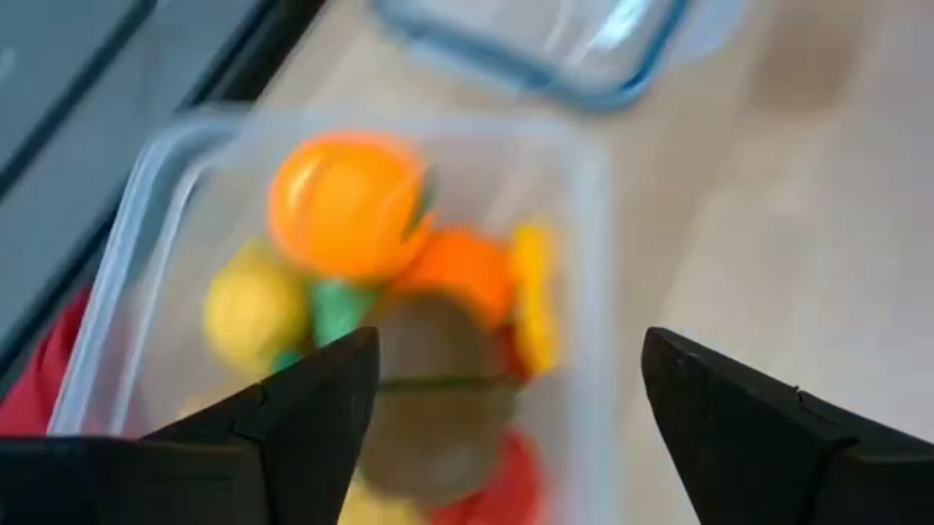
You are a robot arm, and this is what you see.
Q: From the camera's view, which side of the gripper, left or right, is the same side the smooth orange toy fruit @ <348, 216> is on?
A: left
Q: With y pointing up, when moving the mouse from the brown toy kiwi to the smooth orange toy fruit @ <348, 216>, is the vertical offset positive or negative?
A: positive
